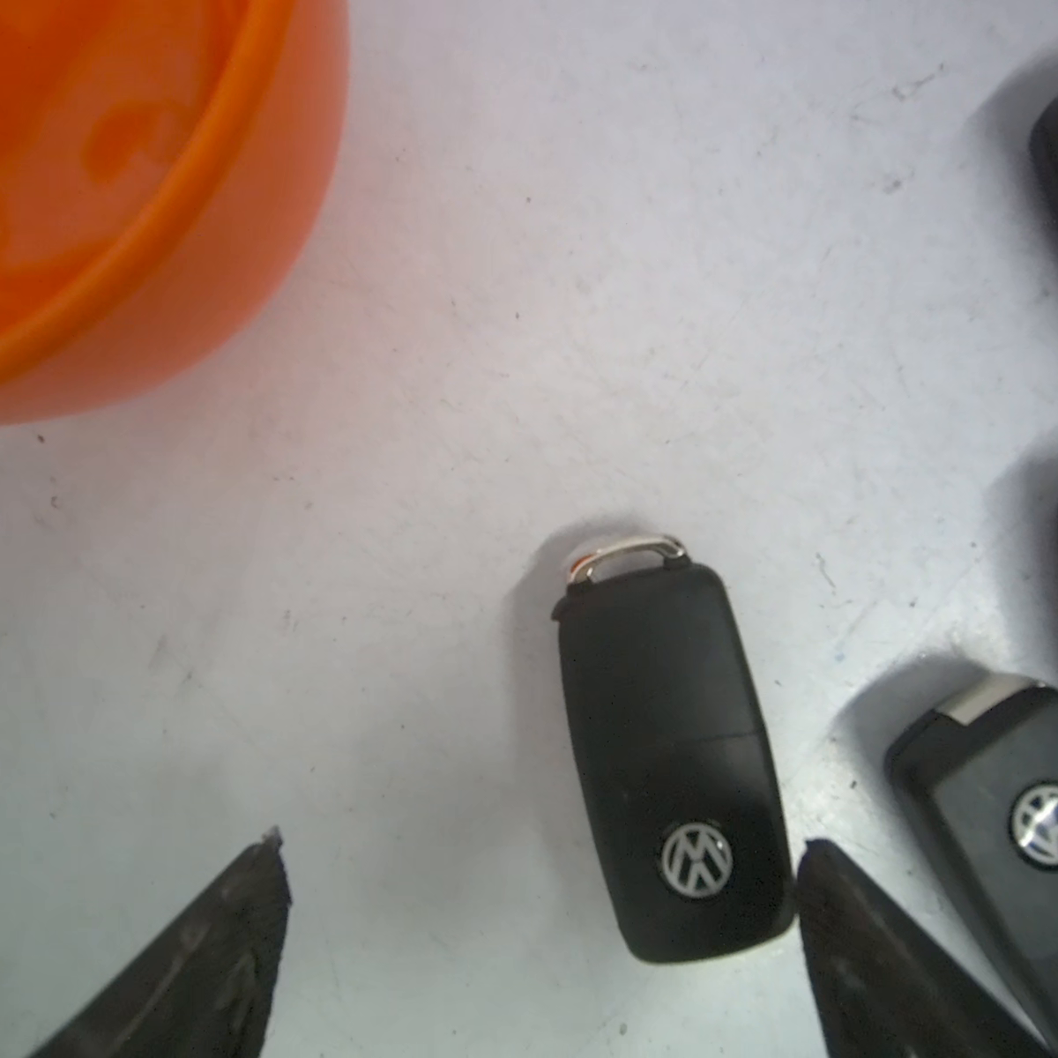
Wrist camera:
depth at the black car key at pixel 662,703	0.100 m
